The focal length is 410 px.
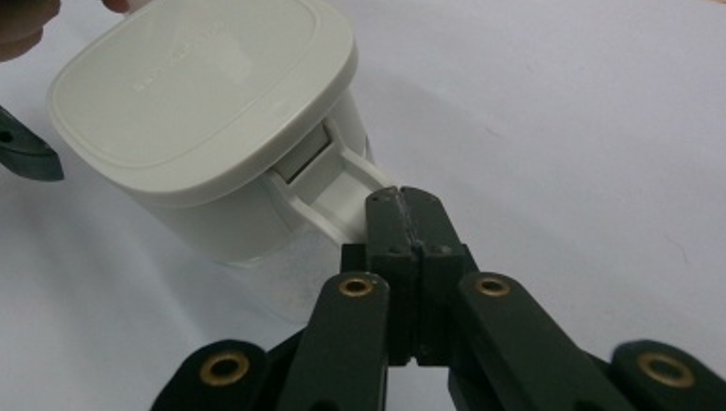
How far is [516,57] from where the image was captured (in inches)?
9.53

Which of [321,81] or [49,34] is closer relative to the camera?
[321,81]

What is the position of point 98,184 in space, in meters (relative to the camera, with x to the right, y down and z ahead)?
(-0.170, -0.013, 0.261)

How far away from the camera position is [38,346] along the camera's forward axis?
0.205 m

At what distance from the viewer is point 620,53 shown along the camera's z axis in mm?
226

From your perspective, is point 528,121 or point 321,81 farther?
point 528,121

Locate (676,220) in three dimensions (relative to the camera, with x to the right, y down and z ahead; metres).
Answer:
(0.132, 0.006, 0.169)

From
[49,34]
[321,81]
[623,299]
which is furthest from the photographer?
[49,34]

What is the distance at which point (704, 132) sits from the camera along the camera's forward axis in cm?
18.8

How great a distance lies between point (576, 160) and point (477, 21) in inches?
4.98

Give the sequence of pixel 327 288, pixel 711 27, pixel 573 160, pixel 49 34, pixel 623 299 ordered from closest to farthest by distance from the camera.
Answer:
pixel 327 288, pixel 623 299, pixel 573 160, pixel 711 27, pixel 49 34

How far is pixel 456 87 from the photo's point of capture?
9.43 inches

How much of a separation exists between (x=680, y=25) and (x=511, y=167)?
0.138 m

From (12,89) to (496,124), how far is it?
1.328ft

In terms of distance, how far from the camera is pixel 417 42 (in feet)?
0.885

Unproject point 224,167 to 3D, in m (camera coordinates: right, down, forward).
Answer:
(-0.032, -0.009, 0.095)

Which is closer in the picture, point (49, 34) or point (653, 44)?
point (653, 44)

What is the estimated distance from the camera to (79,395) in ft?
0.609

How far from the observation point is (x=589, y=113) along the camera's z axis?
8.20 inches

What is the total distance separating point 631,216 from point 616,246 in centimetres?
1.7

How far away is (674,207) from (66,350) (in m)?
0.289

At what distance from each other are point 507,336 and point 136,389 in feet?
0.600

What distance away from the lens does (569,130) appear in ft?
0.675
